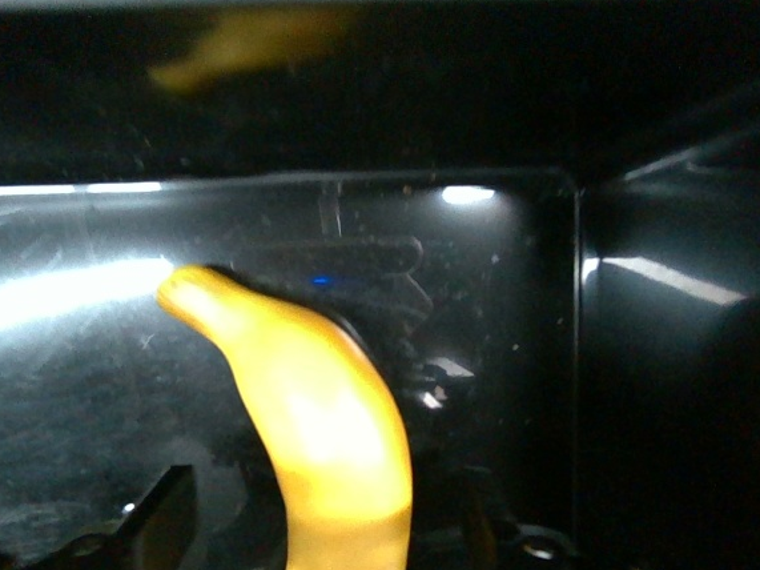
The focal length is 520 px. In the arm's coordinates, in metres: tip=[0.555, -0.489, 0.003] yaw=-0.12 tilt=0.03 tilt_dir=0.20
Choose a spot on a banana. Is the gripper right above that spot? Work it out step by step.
Banana: at (316, 446)
Where the gripper would land: (328, 501)
Gap right in the picture ≈ -0.001 m
Gap up in the picture ≈ 0.028 m
Picture right, in the arm's axes = (cos(yaw), sin(yaw)) = (cos(-0.12), sin(-0.12)) = (0.993, -0.120)
Picture up, in the arm's axes = (-sin(yaw), cos(yaw)) = (0.120, 0.993)
Move = gap right × picture right + gap up × picture up = -0.001 × (0.993, -0.120) + 0.028 × (0.120, 0.993) = (0.002, 0.028) m
New position = tip + move = (0.555, -0.489) + (0.002, 0.028) = (0.557, -0.461) m
Length of the move = √(0.002² + 0.028²) = 0.028 m
Lined up (within 0.02 m)? 0.028 ≥ 0.02, so no
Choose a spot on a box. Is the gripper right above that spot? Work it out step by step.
Box: at (36, 380)
Where the gripper would land: (328, 501)
Gap right in the picture ≈ -0.093 m
Gap up in the picture ≈ 0.040 m
Picture right, in the arm's axes = (cos(yaw), sin(yaw)) = (cos(-0.12), sin(-0.12)) = (0.993, -0.120)
Picture up, in the arm's axes = (-sin(yaw), cos(yaw)) = (0.120, 0.993)
Move = gap right × picture right + gap up × picture up = -0.093 × (0.993, -0.120) + 0.040 × (0.120, 0.993) = (-0.088, 0.051) m
New position = tip + move = (0.555, -0.489) + (-0.088, 0.051) = (0.467, -0.438) m
Length of the move = √((-0.088)² + 0.051²) = 0.102 m
Lined up (within 0.02 m)? 0.102 ≥ 0.02, so no
